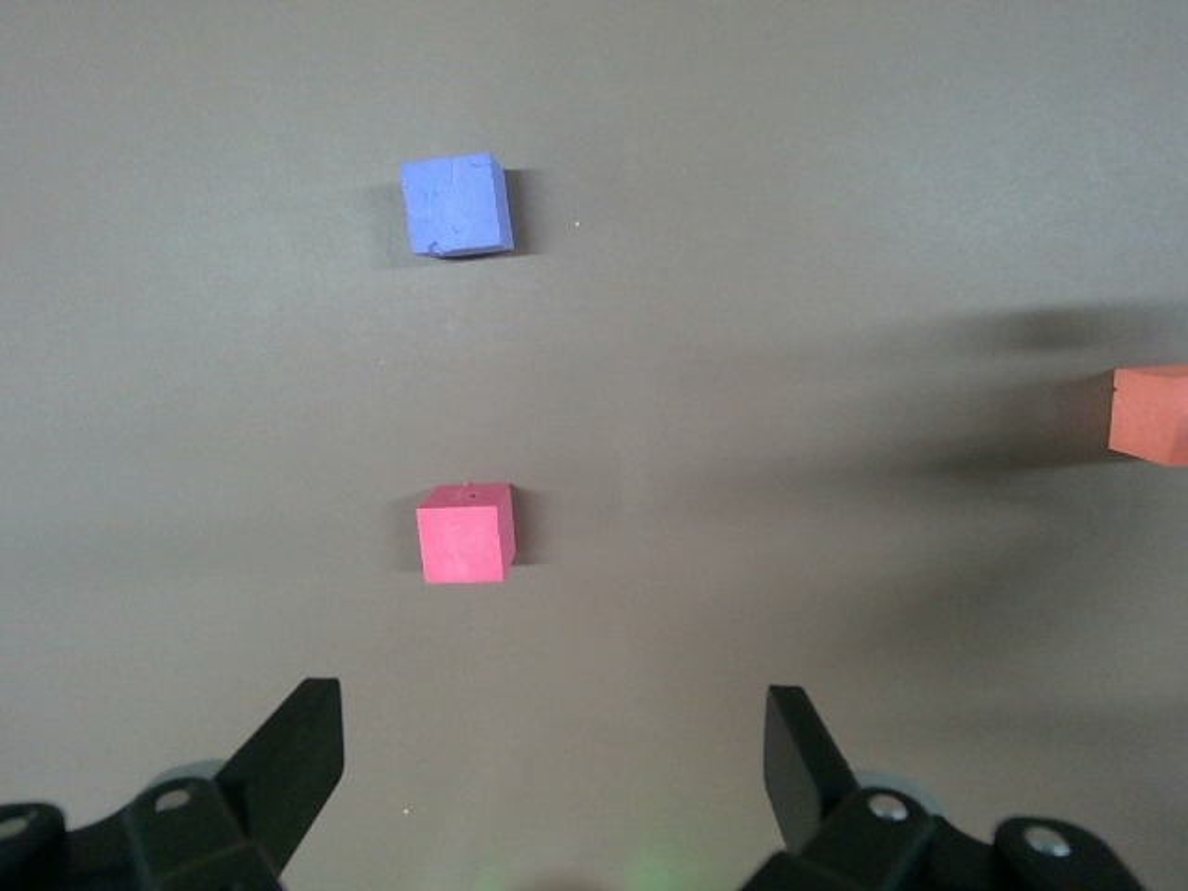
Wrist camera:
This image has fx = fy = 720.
The span of the purple-blue cube near [455, 195] from edge to edge is 66mm.
From the viewpoint of this photo, the orange block is 511mm away.
Taking depth into account, the orange block near [1148, 422] and the pinkish-red cube near [464, 520] are 496mm apart.
